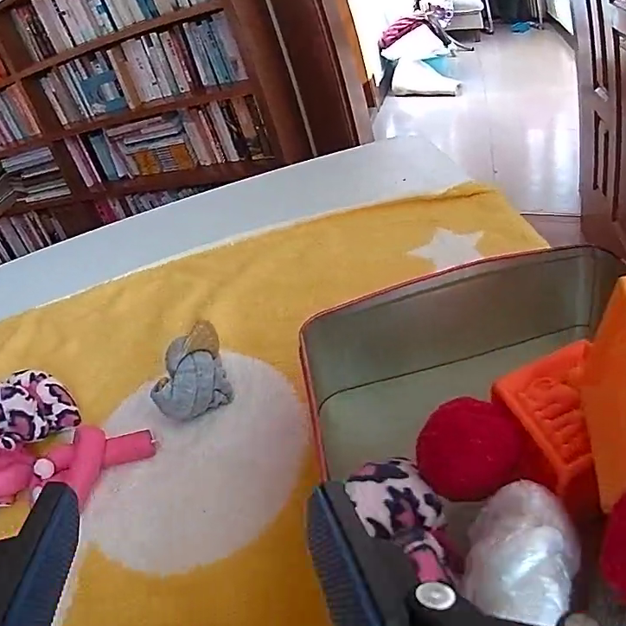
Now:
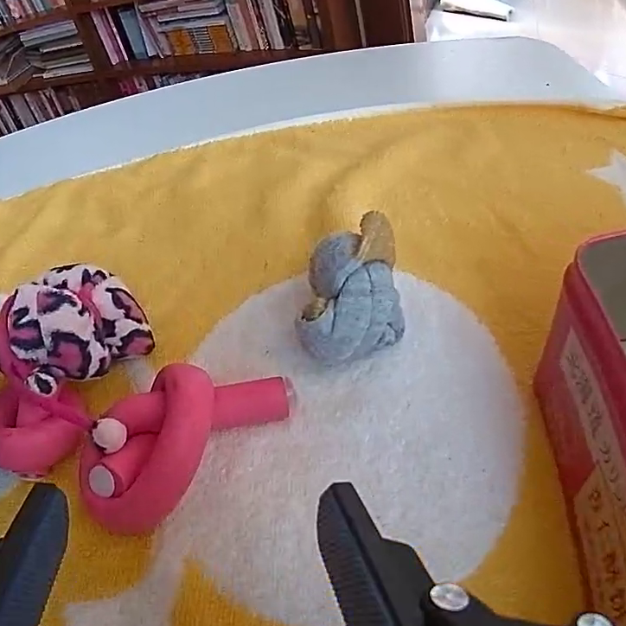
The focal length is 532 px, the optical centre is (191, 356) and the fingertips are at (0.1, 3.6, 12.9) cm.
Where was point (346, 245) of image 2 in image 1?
[179, 344]
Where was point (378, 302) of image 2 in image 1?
[200, 376]
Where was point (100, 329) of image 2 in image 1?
[41, 409]
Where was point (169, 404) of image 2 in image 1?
[77, 450]
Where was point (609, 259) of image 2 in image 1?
[342, 326]
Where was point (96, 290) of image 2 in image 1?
[39, 385]
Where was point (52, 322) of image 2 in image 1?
[9, 404]
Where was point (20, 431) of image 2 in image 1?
out of view
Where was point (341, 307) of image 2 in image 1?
[176, 381]
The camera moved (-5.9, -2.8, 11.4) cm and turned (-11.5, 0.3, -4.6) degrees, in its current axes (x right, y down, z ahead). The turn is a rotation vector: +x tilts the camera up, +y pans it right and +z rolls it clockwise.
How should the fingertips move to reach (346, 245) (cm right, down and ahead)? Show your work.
Match in image 1: (179, 344)
Lens distortion: small
Without the rotation = (179, 344) rotated by (11.5, -0.3, 4.6) degrees = (181, 234)
Parallax in x = 181 - 346 = -165 px
Pixels from centre = 181 - 191 = -10 px
Depth = (focal length × move right - pixels from centre × move ahead) / parallax = (532 × (-5.9) - (-10) × 11.4) / (-165) = (-3138.8 - (-114)) / (-165) = -3024.8 / (-165) = 18.3 cm
Right of the camera ≈ 5.6 cm
Down from the camera ≈ -4.0 cm
From the fingertips = (right, down, depth) - fingertips = (5.6, -4.0, 18.3) - (0.1, 3.6, 12.9) = (5.5, -7.6, 5.4) cm
Between the fingers? no
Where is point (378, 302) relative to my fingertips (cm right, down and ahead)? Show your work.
Match in image 1: (200, 376)
Lens distortion: small
Without the rotation = (200, 376) rotated by (11.5, -0.3, 4.6) degrees = (200, 269)
Parallax in x = 200 - 378 = -178 px
Pixels from centre = 200 - 191 = 9 px
Depth = (focal length × move right - pixels from centre × move ahead) / parallax = (532 × (-5.9) - 9 × 11.4) / (-178) = (-3138.8 - 102.6) / (-178) = -3241.4 / (-178) = 18.2 cm
Right of the camera ≈ 6.7 cm
Down from the camera ≈ -1.9 cm
From the fingertips = (right, down, depth) - fingertips = (6.7, -1.9, 18.2) - (0.1, 3.6, 12.9) = (6.6, -5.5, 5.3) cm
Between the fingers? no
